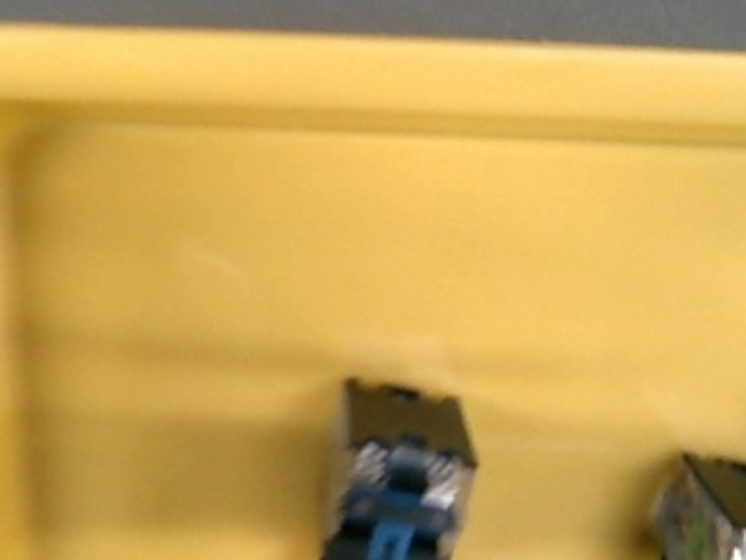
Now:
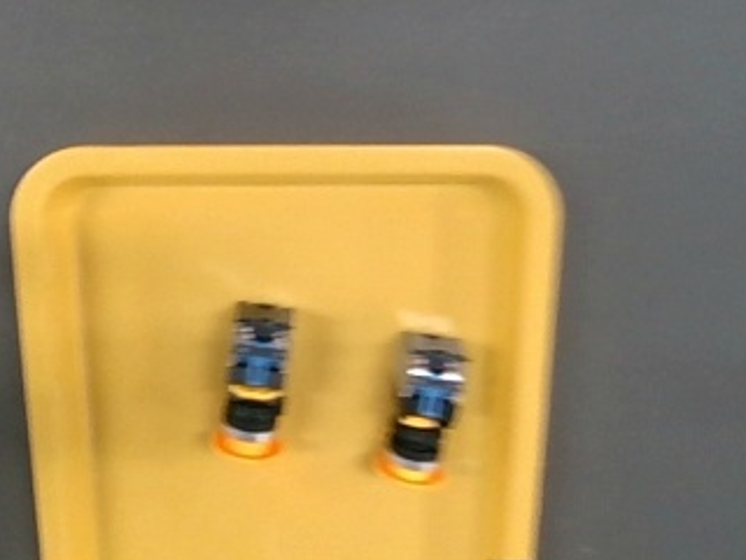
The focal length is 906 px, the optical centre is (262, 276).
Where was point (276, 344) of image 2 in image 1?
[433, 497]
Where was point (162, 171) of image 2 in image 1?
[188, 88]
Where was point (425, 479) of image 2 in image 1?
out of view
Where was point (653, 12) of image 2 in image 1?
out of view
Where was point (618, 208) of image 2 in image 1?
out of view
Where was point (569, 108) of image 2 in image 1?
out of view
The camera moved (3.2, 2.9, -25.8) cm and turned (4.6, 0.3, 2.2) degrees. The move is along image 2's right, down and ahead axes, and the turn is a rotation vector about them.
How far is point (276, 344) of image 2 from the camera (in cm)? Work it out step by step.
Match in image 1: (433, 497)
Lens distortion: small
With the camera's turn undone = (433, 497) rotated by (-4.6, -0.3, -2.2) degrees = (442, 569)
Disparity in y = 569 - 344 = 225 px
Pixels from centre = 569 - 276 = 293 px
Depth = (focal length · move down - pixels from centre · move ahead) / disparity = (906 · 2.9 - 293 · (-25.8)) / 225 = (2627.4 - (-7559.4)) / 225 = 10186.8 / 225 = 45.3 cm
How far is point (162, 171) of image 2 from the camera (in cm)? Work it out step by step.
Match in image 1: (188, 88)
Lens distortion: small
With the camera's turn undone = (188, 88) rotated by (-4.6, -0.3, -2.2) degrees = (179, 166)
Disparity in x = 179 - 162 = 17 px
Pixels from centre = 179 - 262 = -83 px
Depth = (focal length · move right - pixels from centre · move ahead) / disparity = (906 · 3.2 - (-83) · (-25.8)) / 17 = (2899.2 - 2141.4) / 17 = 757.8 / 17 = 44.6 cm
